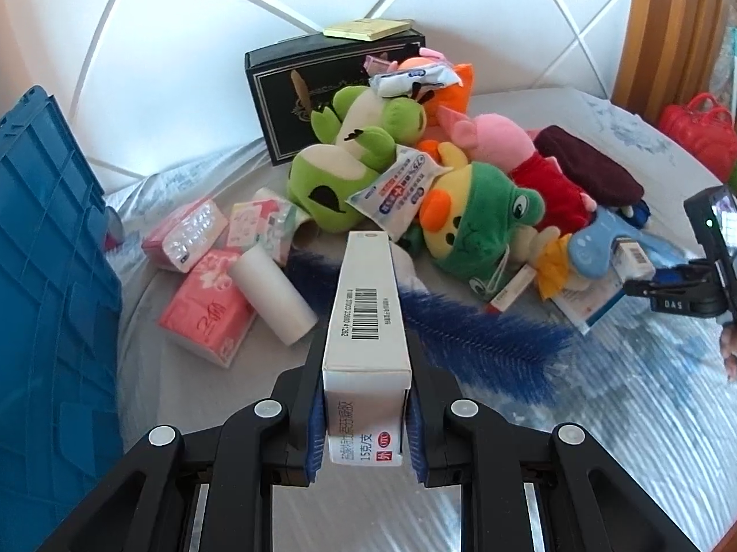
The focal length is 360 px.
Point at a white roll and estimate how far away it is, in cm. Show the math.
Location: (257, 274)
Edges: (241, 255), (303, 335)
Size in pixels = √((303 − 241)² + (335 − 255)²) = 101 px
Real size ≈ 9.9 cm
Distance = focal length × real size / size in pixels = 360 × 9.9 / 101 = 35.3 cm
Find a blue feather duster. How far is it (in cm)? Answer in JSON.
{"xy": [496, 352], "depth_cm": 26.3}
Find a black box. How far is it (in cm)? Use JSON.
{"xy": [317, 64], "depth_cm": 47.6}
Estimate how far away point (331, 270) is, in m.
0.379
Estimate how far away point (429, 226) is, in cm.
37.0
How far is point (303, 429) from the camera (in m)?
0.070
